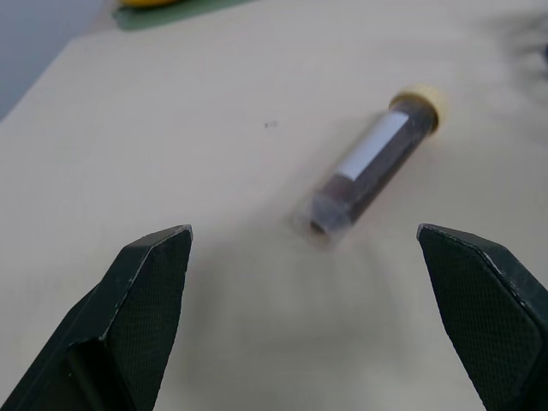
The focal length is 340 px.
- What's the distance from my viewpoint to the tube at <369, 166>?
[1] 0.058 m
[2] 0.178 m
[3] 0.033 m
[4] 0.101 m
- [2]
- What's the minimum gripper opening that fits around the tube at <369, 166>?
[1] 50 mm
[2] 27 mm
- [2]
